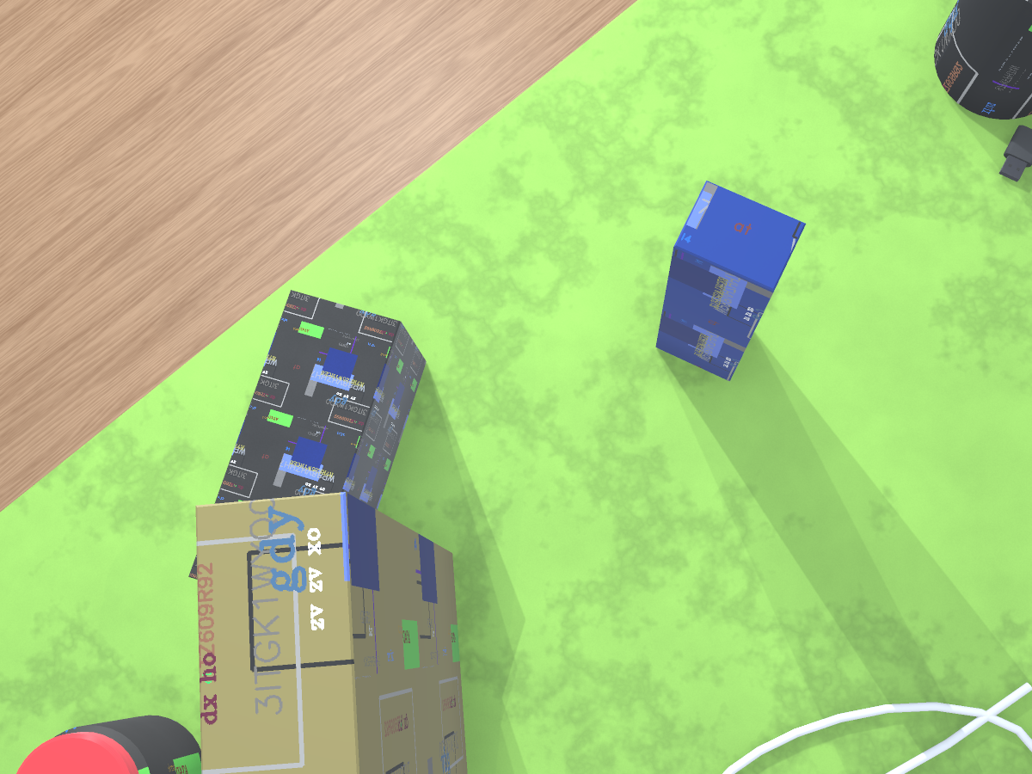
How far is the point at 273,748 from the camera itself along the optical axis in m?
0.395

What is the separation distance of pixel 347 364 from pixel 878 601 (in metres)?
0.332

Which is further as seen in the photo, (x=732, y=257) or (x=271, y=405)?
(x=271, y=405)

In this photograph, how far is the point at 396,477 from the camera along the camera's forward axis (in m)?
0.716

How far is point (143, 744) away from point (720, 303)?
374 mm

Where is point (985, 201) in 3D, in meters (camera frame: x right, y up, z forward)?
(0.289, 0.114, 0.726)

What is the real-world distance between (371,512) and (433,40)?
1362 mm

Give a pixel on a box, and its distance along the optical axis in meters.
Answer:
(723, 278), 0.544 meters

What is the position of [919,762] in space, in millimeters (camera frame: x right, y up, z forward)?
(224, -209, 657)

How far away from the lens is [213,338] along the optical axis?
1.631 m

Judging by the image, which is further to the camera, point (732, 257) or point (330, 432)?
point (330, 432)

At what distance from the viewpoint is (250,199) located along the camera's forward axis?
1670 millimetres

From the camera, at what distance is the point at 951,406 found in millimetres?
701

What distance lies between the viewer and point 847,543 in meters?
0.689

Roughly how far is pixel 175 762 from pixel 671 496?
12.42 inches

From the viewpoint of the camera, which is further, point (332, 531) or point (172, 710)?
point (172, 710)

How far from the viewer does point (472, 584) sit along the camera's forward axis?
0.700m

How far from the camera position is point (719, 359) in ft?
2.222
